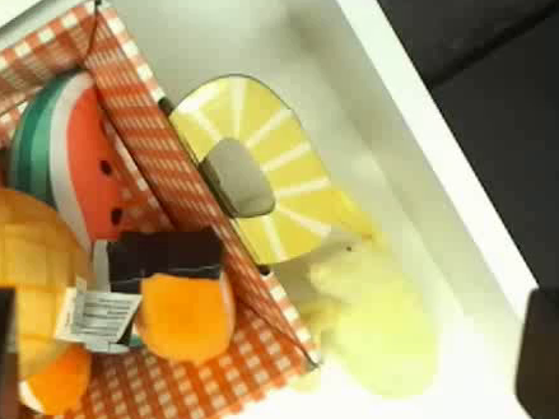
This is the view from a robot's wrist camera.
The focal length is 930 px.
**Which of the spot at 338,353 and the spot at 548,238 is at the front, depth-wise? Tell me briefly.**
The spot at 338,353, I think.

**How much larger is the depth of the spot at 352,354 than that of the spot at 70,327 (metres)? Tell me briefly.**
Around 0.110 m deeper.

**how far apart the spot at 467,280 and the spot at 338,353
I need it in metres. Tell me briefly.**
Close to 0.068 m.

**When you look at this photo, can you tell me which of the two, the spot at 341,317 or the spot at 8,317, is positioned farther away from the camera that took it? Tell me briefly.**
The spot at 341,317.

